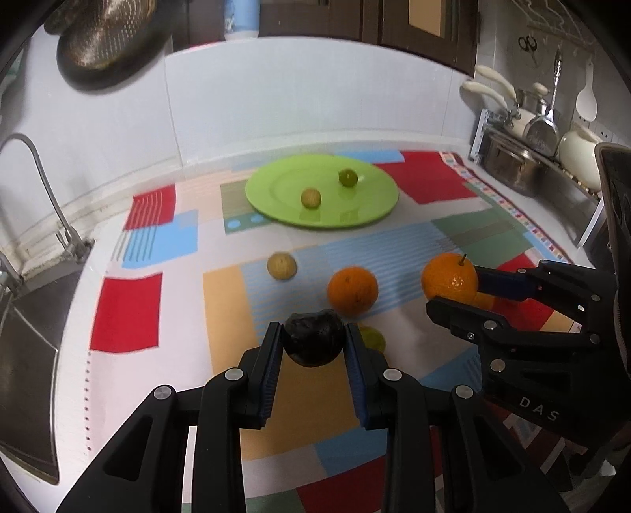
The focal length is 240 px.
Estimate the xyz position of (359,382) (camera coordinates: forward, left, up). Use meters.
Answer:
(0.075, -0.016, -0.039)

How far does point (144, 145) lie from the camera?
29.5 centimetres

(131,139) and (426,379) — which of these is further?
(131,139)

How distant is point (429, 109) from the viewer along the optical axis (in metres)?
0.421

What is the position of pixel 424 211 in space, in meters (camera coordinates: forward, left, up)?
(0.321, -0.163, 0.082)

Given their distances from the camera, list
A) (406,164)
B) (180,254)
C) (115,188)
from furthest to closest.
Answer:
(406,164), (115,188), (180,254)

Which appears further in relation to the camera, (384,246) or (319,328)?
(384,246)

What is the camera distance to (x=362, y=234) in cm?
27.9

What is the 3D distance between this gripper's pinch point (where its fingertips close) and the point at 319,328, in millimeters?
24

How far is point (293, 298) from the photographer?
8.45 inches

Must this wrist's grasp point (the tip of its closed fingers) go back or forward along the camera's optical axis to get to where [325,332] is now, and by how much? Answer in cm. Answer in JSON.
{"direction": "back", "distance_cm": 2.3}

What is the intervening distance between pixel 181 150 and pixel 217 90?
4.68 inches

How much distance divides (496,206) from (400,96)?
294 millimetres

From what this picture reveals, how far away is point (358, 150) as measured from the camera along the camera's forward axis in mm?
436

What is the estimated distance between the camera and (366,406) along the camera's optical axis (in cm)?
6.5

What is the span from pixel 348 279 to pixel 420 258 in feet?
0.380

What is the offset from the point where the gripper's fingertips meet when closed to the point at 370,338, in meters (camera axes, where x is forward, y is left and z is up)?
(0.032, -0.041, -0.015)

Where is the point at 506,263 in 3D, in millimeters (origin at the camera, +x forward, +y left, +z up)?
(249, -261, 6)

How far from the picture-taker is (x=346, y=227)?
0.939 ft

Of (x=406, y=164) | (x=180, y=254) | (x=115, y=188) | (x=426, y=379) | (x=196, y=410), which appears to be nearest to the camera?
(x=196, y=410)

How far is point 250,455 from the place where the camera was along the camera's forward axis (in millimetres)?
121

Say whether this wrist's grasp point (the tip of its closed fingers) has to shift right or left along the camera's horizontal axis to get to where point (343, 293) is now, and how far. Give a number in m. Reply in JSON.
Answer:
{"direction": "right", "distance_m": 0.024}

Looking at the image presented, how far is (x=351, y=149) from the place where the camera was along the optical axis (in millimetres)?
430

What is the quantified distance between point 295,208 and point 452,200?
267 mm

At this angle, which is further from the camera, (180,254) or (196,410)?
(180,254)

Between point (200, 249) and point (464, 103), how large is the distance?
678 mm

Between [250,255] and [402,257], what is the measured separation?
0.164m
